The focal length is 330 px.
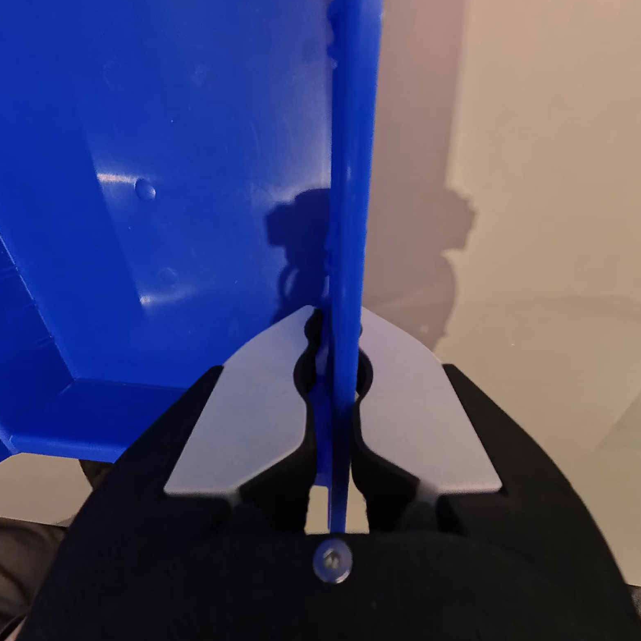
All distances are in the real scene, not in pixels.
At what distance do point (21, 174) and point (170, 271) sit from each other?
0.080m

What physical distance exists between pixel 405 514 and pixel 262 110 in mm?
154

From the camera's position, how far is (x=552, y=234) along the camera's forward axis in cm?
15.0

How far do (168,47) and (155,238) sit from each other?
8.2cm

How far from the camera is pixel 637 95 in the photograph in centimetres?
12.1

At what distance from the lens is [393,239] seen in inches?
6.42

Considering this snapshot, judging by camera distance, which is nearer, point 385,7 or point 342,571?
point 342,571

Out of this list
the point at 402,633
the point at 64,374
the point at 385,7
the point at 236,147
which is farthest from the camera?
the point at 64,374

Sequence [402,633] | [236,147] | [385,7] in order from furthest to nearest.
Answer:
[236,147] > [385,7] > [402,633]

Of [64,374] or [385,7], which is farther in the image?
[64,374]

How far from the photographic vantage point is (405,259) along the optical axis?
167 mm

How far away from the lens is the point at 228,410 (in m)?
0.082

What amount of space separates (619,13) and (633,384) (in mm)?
178

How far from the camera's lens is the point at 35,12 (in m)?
0.140

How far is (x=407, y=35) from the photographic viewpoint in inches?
4.91

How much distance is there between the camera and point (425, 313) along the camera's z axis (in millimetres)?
180

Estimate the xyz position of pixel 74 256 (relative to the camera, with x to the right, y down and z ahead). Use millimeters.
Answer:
(-135, -35, 192)

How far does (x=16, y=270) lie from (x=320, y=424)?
195 millimetres

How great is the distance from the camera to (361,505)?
0.279 metres

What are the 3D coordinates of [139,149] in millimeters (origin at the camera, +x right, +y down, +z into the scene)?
(-82, -78, 159)

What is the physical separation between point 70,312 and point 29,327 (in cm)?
2.5

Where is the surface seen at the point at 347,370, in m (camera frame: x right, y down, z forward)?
(0.008, 0.014, 0.093)

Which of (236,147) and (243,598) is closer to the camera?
(243,598)
